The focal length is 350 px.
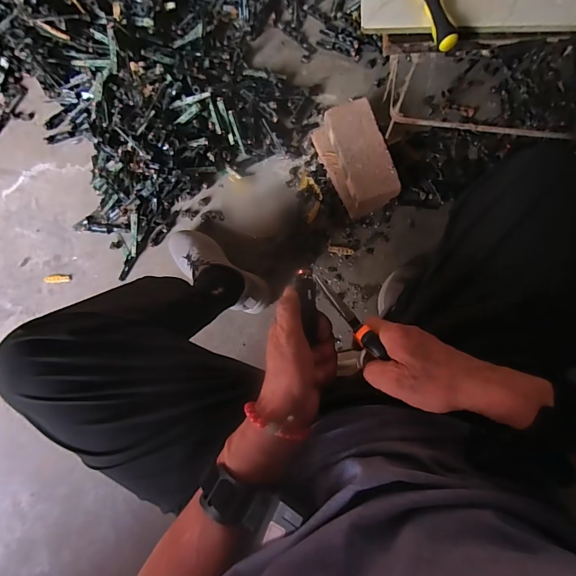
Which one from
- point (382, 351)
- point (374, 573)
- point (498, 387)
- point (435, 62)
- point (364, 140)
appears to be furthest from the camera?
point (435, 62)

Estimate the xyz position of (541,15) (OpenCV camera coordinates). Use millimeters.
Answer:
(281, -301, 375)

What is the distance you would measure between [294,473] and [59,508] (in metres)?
0.76

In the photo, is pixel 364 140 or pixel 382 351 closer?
pixel 382 351

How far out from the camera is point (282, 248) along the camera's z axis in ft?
2.66

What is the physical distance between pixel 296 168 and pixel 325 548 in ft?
2.48

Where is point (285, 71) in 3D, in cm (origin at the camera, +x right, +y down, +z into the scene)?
(-0.2, -51.9, 85.3)

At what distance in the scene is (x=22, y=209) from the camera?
864 mm

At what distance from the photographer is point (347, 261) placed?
79.9cm

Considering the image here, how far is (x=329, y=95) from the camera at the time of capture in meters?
0.84

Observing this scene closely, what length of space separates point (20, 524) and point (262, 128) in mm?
1015

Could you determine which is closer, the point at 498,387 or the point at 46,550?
the point at 498,387

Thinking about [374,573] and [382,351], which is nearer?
[374,573]

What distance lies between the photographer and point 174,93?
80.3cm

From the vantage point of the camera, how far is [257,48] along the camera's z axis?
2.826 ft

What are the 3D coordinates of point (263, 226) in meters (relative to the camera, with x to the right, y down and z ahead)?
(-0.052, -0.141, 0.820)

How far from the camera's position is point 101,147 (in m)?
0.84

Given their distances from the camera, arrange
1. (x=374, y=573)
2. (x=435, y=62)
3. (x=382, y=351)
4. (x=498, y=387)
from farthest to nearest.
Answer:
1. (x=435, y=62)
2. (x=382, y=351)
3. (x=498, y=387)
4. (x=374, y=573)

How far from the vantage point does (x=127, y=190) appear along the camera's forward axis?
815 millimetres

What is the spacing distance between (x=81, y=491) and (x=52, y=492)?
63 millimetres

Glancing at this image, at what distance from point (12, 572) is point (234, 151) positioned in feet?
3.35

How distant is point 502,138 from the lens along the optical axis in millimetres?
770

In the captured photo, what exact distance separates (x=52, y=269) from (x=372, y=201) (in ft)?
2.45
